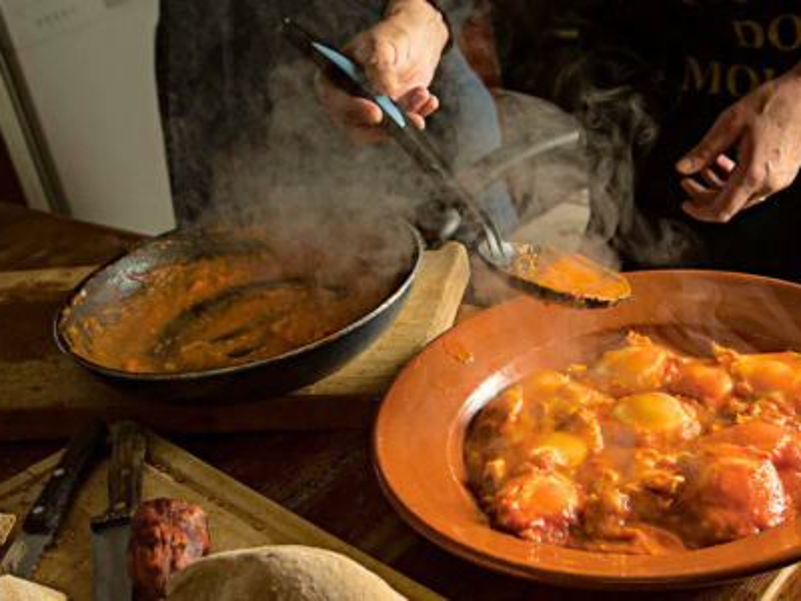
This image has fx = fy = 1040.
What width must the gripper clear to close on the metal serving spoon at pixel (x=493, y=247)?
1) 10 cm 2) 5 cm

1

